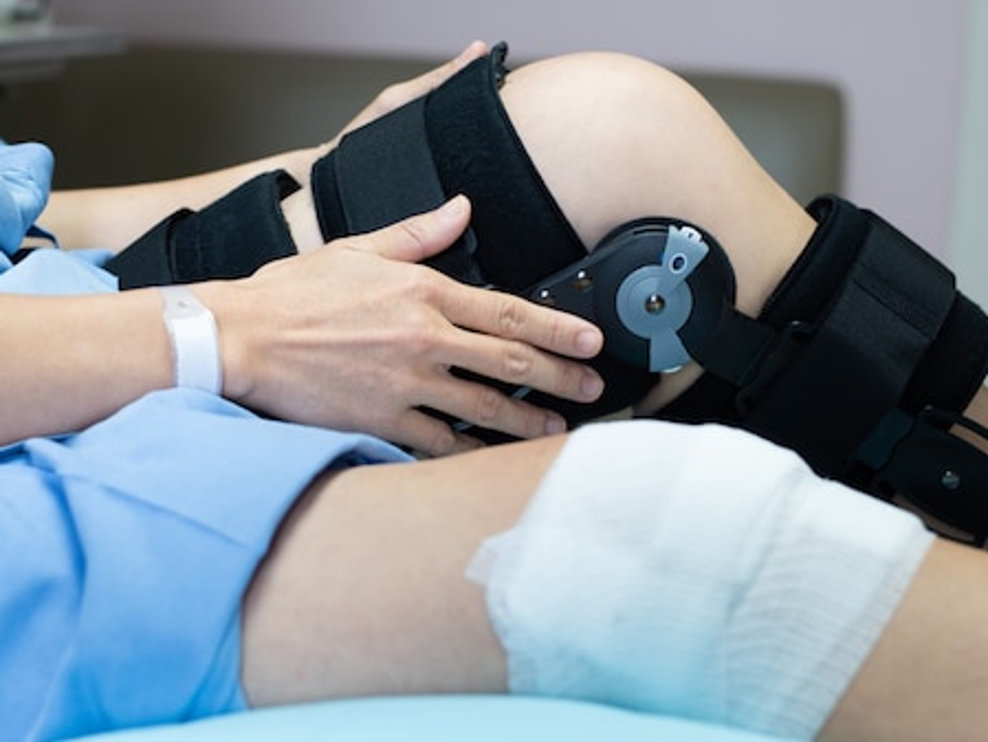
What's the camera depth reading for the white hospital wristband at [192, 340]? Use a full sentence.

Looking through the camera, the white hospital wristband at [192, 340] is about 116.2 cm away.

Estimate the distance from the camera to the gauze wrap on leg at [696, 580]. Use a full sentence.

The distance from the camera to the gauze wrap on leg at [696, 580] is 101.4 cm.

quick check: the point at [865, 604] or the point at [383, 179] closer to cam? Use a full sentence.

Checking the point at [865, 604] against the point at [383, 179], the one with less depth is the point at [865, 604].

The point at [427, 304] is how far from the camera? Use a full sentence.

The point at [427, 304] lies at roughly 122.1 cm from the camera.

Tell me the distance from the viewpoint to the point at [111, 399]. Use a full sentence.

The camera sees the point at [111, 399] at a depth of 115.0 cm.

